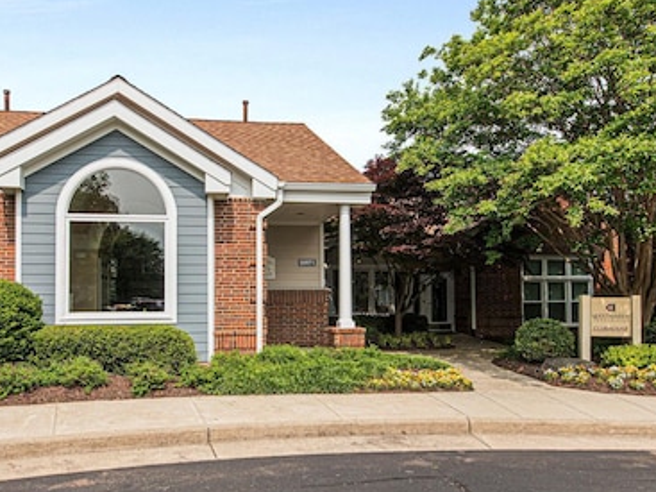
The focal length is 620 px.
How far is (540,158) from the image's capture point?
10.2 meters

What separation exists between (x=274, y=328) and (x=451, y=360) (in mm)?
3934

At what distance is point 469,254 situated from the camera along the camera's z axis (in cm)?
1511

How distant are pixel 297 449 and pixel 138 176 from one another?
581cm

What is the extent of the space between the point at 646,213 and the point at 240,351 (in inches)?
295

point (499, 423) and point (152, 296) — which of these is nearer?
point (499, 423)

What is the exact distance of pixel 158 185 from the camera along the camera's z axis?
33.0 ft

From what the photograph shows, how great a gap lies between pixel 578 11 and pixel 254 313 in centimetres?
732

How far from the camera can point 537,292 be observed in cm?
1822

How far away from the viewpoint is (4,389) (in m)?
7.36

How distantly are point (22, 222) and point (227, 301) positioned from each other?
140 inches

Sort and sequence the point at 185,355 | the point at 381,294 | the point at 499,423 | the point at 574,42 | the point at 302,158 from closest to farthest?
1. the point at 499,423
2. the point at 185,355
3. the point at 574,42
4. the point at 302,158
5. the point at 381,294

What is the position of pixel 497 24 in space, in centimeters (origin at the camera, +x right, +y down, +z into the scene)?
(320, -421, 1233)

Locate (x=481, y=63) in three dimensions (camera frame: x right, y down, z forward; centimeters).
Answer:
(288, -345, 1222)

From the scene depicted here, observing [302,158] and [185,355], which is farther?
[302,158]

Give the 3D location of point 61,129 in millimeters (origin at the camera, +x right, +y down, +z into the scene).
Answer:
(-4204, -1824, 9492)

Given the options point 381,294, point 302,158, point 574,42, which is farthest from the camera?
point 381,294

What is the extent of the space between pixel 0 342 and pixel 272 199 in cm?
507

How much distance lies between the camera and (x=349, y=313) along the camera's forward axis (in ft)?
38.8

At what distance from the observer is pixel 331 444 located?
6376mm

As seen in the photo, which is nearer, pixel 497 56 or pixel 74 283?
pixel 74 283

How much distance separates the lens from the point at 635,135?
34.0ft

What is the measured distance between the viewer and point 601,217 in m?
11.7
